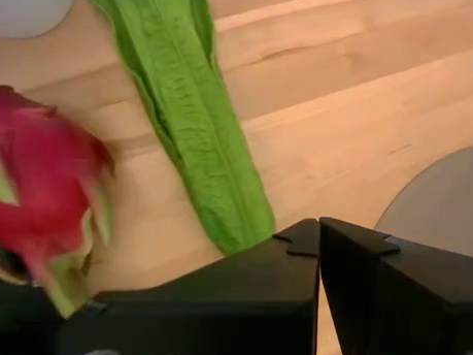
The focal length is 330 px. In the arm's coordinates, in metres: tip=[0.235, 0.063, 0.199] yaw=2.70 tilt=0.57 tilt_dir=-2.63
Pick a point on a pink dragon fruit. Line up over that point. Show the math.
Pink dragon fruit: pixel (29, 205)
Spot straight below the gripper: (313, 236)
Error right in the image ≈ -0.119 m
Error up in the image ≈ 0.012 m
Image right, in the arm's axes = (cos(yaw), sin(yaw)) = (cos(2.70), sin(2.70)) = (-0.904, 0.427)
Image up, in the arm's axes = (-sin(yaw), cos(yaw)) = (-0.427, -0.904)
Move = error right × image right + error up × image up = -0.119 × (-0.904, 0.427) + 0.012 × (-0.427, -0.904) = (0.102, -0.062) m
Goal = tip + move = (0.235, 0.063) + (0.102, -0.062) = (0.337, 0.001) m
Distance to move = √(0.102² + (-0.062)²) = 0.119 m
Already lined up (within 0.02 m)? 0.119 ≥ 0.02, so no
